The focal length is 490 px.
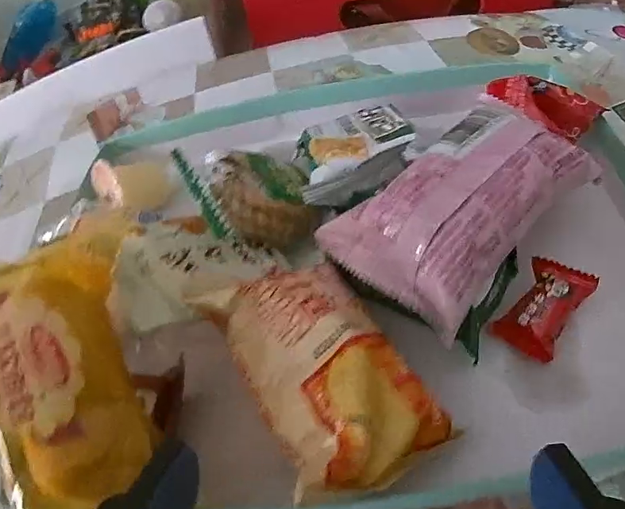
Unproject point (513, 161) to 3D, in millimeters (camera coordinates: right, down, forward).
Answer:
(70, -34, 160)

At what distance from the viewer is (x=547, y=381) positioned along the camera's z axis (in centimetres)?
16.6

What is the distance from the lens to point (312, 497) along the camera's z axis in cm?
12.4

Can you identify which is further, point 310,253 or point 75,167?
point 75,167

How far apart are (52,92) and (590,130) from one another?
1.489ft

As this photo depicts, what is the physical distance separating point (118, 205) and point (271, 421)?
15.5cm

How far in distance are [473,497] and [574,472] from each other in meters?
0.070

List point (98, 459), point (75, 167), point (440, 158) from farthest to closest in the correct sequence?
1. point (75, 167)
2. point (440, 158)
3. point (98, 459)

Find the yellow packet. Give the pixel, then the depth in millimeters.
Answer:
(51, 380), 127 millimeters

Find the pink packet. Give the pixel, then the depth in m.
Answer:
(456, 220), 0.151 m

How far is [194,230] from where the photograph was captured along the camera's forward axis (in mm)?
201

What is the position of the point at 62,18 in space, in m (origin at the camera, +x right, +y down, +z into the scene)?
(-0.378, -0.360, 0.604)

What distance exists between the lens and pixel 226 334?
6.69 inches

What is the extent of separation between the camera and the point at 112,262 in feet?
0.566

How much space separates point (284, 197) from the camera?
8.41 inches

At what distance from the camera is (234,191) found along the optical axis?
0.207m

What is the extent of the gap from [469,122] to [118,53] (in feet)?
1.183

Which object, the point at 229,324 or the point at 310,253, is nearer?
the point at 229,324

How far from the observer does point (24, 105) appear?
0.414 metres
